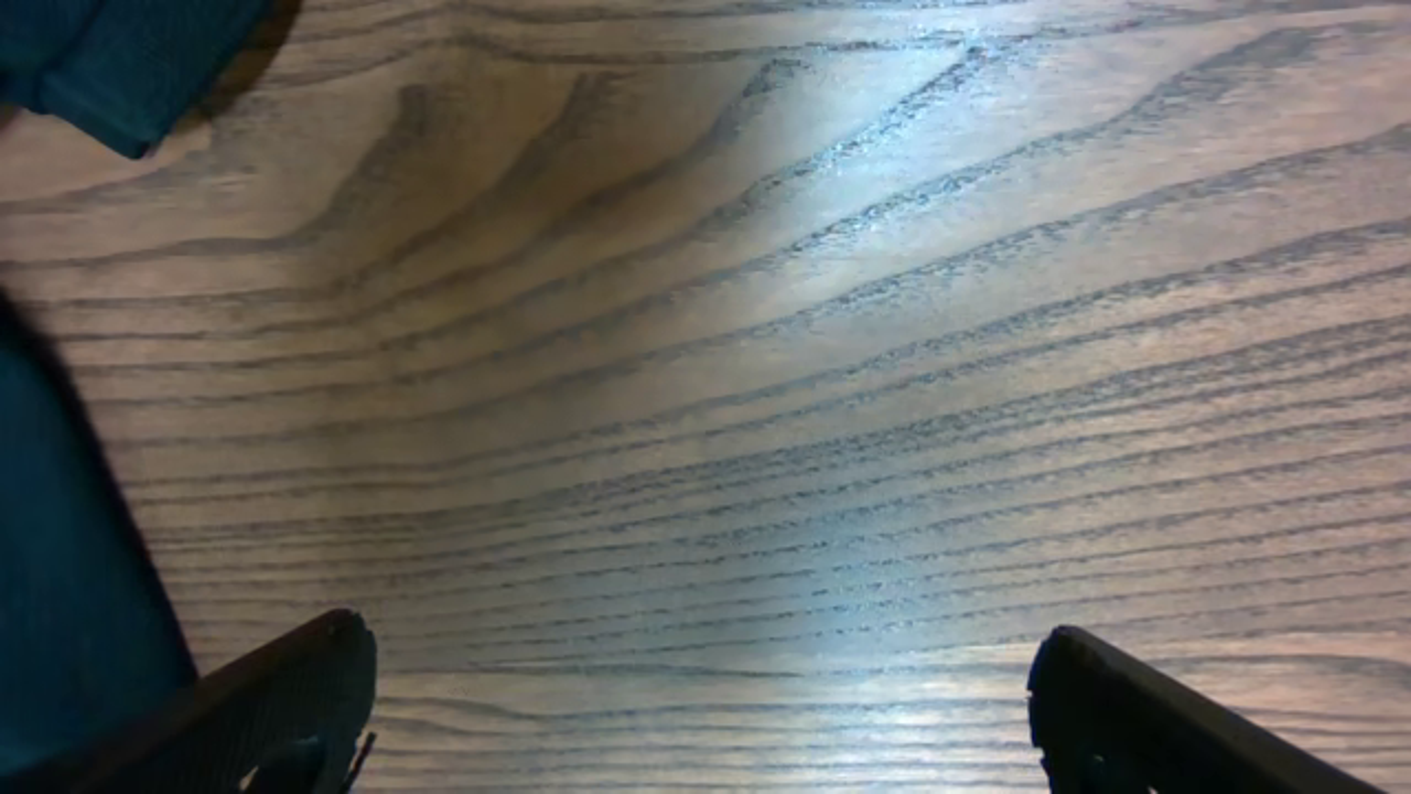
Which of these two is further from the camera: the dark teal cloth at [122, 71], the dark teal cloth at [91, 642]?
dark teal cloth at [91, 642]
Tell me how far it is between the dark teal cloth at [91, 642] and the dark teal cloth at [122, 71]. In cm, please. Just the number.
11.2
